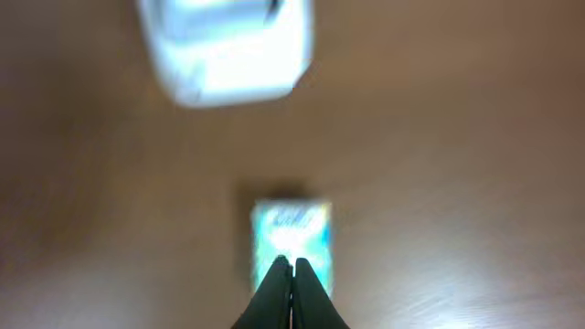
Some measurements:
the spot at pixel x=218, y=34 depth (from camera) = 0.172 metres
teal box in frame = yes
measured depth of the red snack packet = can't see any red snack packet
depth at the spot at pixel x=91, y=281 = 0.231 metres
